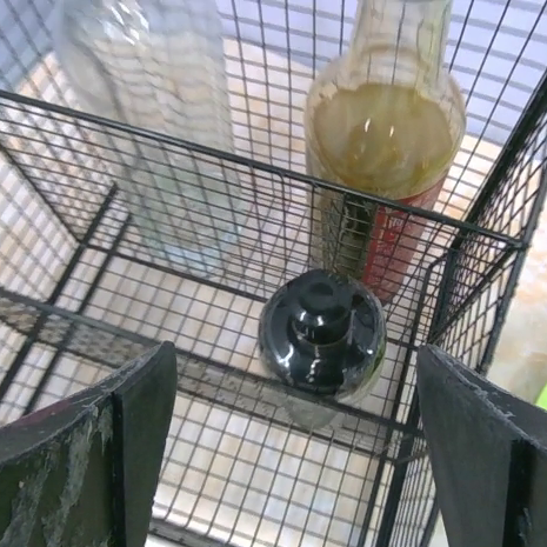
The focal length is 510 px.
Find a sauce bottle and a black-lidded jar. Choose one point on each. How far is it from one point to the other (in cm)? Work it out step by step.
Sauce bottle: at (385, 129), depth ≈ 19.0 cm
Black-lidded jar: at (322, 328), depth ≈ 20.3 cm
Gap in the image plane ≈ 7.9 cm
Depth gap = 20.3 − 19.0 = 1.3 cm
Total distance = √(gap in the image plane² + depth gap²) = √(7.9² + 1.3²) = 8.0 cm
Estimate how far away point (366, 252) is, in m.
0.251
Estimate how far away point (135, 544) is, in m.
0.112
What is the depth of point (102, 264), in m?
0.392
